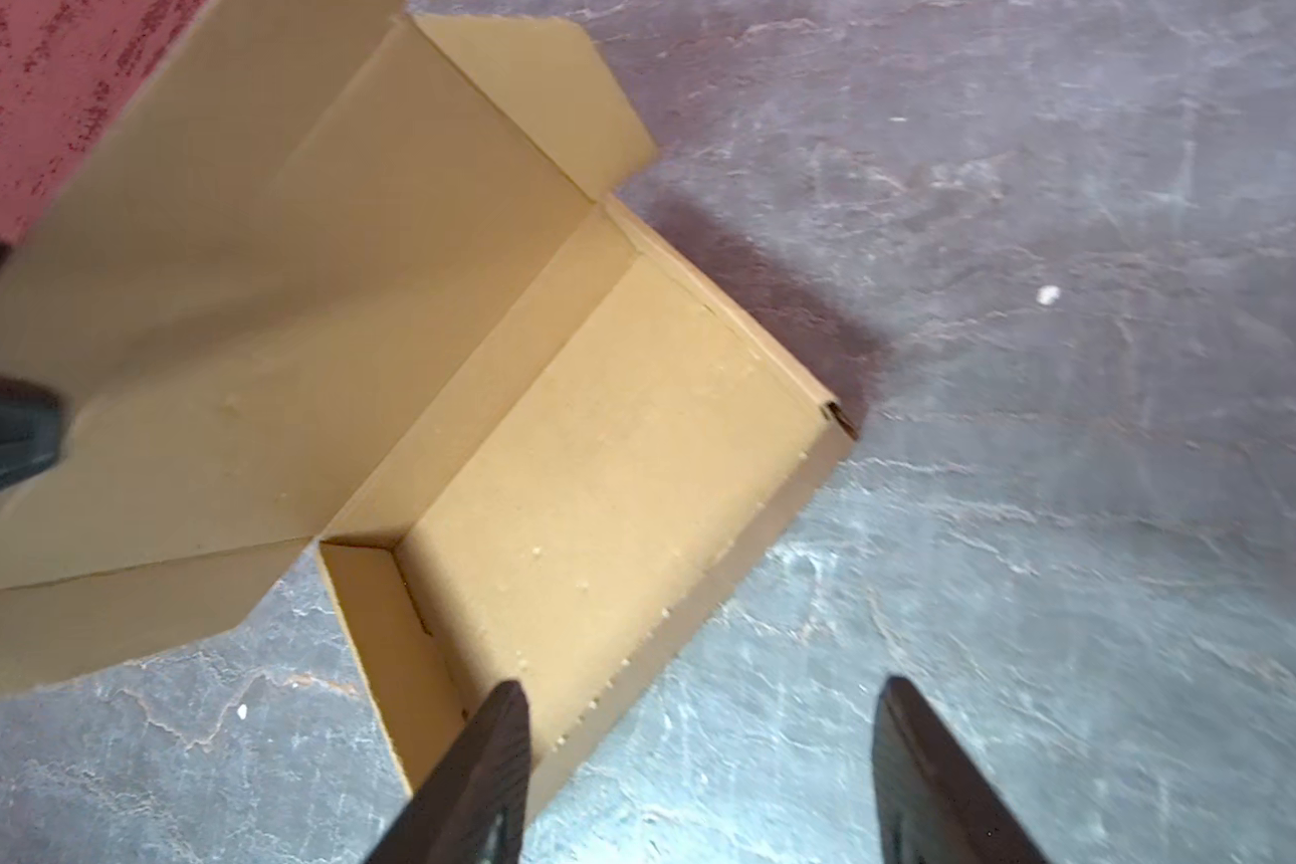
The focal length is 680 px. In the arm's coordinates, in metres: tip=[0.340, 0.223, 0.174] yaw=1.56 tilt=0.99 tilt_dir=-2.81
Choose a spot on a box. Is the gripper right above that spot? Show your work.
Box: pixel (364, 333)
Going straight down, the gripper lands at: (906, 690)
Gap right in the picture ≈ -0.145 m
Gap up in the picture ≈ 0.105 m
Picture right, in the arm's axes = (cos(yaw), sin(yaw)) = (cos(1.56), sin(1.56)) = (0.011, 1.000)
Picture up, in the arm's axes = (-sin(yaw), cos(yaw)) = (-1.000, 0.011)
Move = gap right * picture right + gap up * picture up = -0.145 * (0.011, 1.000) + 0.105 * (-1.000, 0.011) = (-0.107, -0.144) m
Target = tip + move = (0.340, 0.223) + (-0.107, -0.144) = (0.233, 0.079) m
Length of the move = sqrt((-0.107)^2 + (-0.144)^2) = 0.179 m
Lined up (within 0.02 m)? 0.179 >= 0.02, so no
